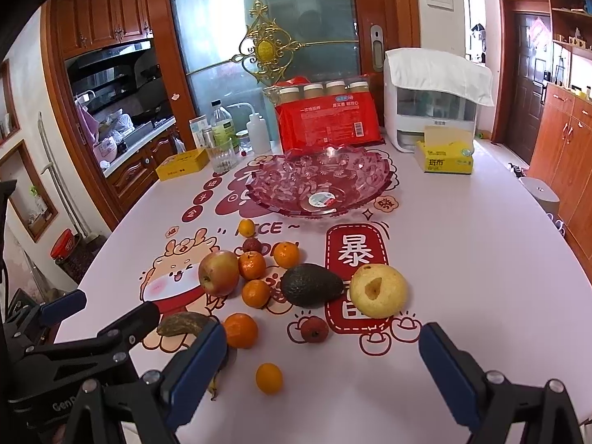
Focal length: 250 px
> Measuring horizontal pixel position from the image's left edge, is the small orange at (240,327) farther from that edge than the red package at (336,120)?
no
> In Hebrew reading order, which of the red package at (336,120) or the small orange at (240,327) would be read last?
the small orange
> Suppose we store range-from-camera for the small orange at (240,327) and the red package at (336,120). Which gets the minimum of the two ranges, the red package at (336,120) or the small orange at (240,327)?
the small orange
> Suppose a person claims the small orange at (240,327) is farther from the lens than the red package at (336,120). Is that person right or wrong?
wrong
